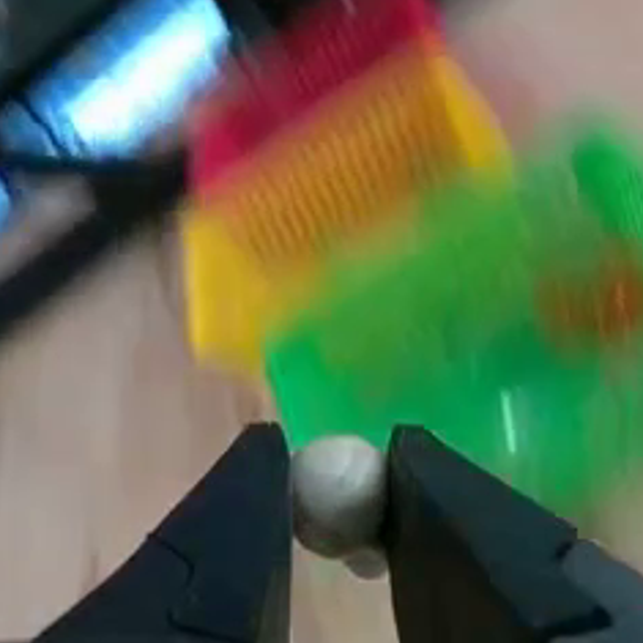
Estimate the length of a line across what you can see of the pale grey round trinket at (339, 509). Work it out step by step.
Physical size ≈ 1.4 cm
Edges: (339, 436), (339, 559)
Size in pixels = 559 - 436 = 123 px
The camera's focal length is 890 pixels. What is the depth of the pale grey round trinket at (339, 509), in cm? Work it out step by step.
Depth = focal length · physical size / size in pixels = 890 · 1.4 / 123 = 10.1 cm
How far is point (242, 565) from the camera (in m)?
0.07
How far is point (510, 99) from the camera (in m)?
0.46
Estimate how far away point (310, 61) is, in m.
0.52
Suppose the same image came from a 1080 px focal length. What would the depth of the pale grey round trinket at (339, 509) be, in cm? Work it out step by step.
Depth = focal length · physical size / size in pixels = 1080 · 1.4 / 123 = 12.3 cm
